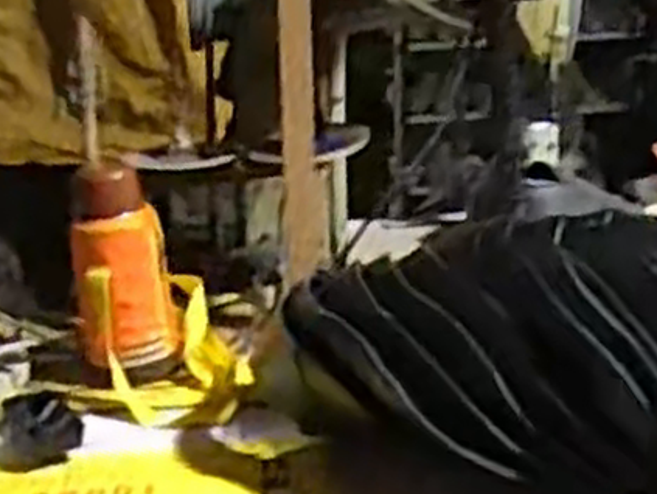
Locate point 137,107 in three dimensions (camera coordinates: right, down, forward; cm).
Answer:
(-38.9, -28.3, 240.0)

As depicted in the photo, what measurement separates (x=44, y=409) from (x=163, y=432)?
0.357 feet

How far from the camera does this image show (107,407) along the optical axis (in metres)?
1.057

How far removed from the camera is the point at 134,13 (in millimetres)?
2286

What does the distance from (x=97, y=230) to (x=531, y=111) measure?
0.628 meters

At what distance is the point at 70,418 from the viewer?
103.0cm

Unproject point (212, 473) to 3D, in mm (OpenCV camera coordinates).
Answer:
(-94, 180, 964)

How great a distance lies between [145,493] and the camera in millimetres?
941

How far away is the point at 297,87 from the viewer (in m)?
1.151

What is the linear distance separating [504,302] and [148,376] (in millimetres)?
416

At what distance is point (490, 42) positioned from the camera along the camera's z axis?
120.1 cm

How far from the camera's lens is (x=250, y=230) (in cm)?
146.5

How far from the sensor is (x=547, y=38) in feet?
4.765

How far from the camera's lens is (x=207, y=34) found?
1.423 metres

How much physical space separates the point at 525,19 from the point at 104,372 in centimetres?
68.4

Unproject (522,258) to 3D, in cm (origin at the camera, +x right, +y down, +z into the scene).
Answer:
(13.9, 0.8, 86.5)

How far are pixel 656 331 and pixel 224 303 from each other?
0.528 m
